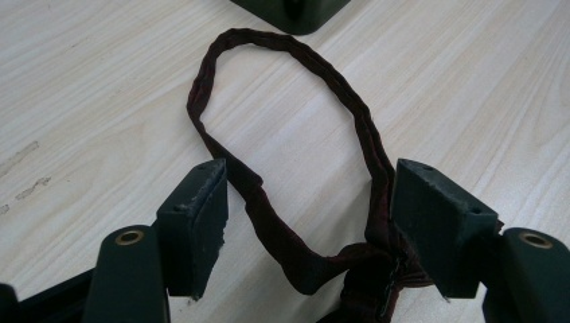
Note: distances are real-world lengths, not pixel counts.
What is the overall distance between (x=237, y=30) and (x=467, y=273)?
19.0 cm

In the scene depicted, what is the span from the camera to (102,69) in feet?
0.643

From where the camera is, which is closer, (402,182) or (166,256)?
(166,256)

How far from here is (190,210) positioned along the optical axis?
70 millimetres

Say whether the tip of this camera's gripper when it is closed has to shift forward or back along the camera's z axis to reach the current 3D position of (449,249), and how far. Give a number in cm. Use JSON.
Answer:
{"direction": "back", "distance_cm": 4.1}

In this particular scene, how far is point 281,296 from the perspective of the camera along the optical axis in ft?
0.446

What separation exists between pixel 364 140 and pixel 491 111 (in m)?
0.084

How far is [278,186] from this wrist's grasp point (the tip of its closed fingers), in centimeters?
4.8

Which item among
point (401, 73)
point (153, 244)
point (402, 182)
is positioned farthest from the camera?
point (401, 73)

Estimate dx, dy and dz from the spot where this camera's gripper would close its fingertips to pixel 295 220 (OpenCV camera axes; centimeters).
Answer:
(-0.4, 2.3, 3.8)

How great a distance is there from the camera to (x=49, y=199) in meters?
0.157

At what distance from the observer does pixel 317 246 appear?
0.145 meters

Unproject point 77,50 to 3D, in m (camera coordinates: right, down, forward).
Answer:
(-0.146, -0.078, 0.203)

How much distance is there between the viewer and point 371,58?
19.8cm

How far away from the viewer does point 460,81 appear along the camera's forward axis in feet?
0.622

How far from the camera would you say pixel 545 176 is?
0.527 feet

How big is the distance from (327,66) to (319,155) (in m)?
0.065

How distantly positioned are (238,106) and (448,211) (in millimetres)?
138

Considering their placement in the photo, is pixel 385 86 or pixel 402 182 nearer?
pixel 402 182

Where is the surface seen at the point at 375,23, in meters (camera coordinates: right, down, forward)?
(0.066, -0.101, 0.212)

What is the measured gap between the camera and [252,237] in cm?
14.8

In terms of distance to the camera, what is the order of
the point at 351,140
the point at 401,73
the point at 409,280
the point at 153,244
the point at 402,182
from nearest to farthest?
the point at 153,244 → the point at 402,182 → the point at 409,280 → the point at 351,140 → the point at 401,73

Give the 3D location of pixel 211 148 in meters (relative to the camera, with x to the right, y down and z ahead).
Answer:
(-0.042, -0.007, 0.165)

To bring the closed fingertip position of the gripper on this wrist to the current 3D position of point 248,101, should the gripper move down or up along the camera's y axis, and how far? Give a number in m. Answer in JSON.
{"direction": "up", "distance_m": 0.045}

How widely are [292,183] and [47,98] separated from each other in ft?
0.547

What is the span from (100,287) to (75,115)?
168 millimetres

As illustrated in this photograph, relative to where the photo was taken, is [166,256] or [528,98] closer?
[166,256]
